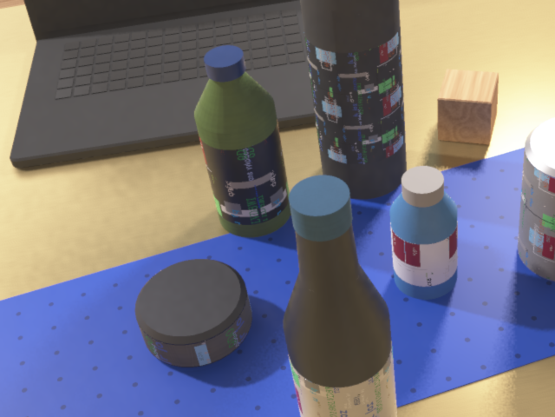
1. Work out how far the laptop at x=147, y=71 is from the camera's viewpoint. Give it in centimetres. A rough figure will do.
94 centimetres.
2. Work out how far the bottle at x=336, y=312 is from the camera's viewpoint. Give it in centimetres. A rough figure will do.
46 centimetres.
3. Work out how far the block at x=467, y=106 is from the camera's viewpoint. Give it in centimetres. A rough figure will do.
78 centimetres.
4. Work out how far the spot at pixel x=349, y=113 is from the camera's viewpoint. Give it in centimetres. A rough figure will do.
71 centimetres.
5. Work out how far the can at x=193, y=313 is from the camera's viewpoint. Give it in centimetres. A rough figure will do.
65 centimetres.
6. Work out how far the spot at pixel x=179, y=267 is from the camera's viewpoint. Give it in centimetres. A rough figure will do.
69 centimetres.
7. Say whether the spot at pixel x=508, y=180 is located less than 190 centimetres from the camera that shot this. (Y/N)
Y.
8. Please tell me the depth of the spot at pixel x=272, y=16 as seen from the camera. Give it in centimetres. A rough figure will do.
99 centimetres.
